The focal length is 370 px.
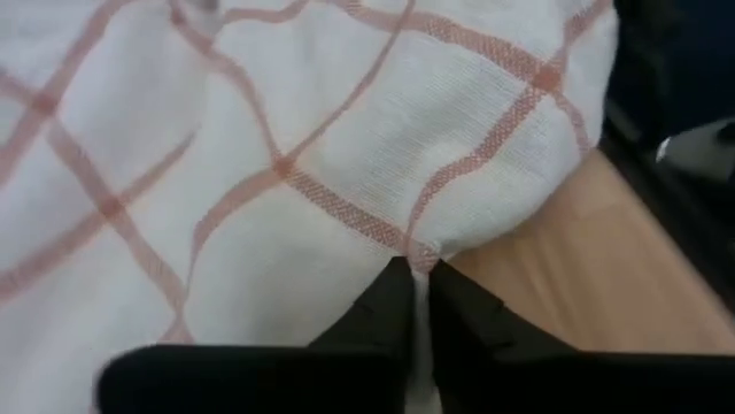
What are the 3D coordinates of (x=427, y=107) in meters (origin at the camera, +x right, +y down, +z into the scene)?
(0.018, -0.032, 0.114)

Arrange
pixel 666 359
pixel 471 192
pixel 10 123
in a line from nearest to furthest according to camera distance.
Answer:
pixel 666 359 → pixel 471 192 → pixel 10 123

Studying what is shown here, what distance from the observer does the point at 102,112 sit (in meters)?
0.162

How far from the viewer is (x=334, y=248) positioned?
12.1 centimetres

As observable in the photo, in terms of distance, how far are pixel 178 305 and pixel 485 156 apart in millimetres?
115

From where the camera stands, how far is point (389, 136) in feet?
0.382

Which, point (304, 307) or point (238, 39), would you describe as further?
point (238, 39)

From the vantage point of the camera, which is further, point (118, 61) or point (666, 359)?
point (118, 61)

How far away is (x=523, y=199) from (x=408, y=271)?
0.043 meters

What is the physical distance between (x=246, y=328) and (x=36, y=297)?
8.4 centimetres

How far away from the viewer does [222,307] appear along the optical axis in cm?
12.6

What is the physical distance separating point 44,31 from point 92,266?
0.412ft

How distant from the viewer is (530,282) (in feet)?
0.414

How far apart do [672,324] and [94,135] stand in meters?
0.230

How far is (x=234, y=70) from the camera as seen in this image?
16.1 cm

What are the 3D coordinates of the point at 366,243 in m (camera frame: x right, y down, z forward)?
(-0.001, 0.010, 0.118)

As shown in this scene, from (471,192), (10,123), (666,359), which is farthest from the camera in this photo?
(10,123)

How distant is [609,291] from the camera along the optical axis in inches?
4.79

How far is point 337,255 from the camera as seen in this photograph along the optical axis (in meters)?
0.121

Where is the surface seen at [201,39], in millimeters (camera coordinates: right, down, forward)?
(-80, -81, 175)

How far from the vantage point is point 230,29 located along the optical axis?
170mm

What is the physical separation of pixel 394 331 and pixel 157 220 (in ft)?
0.404
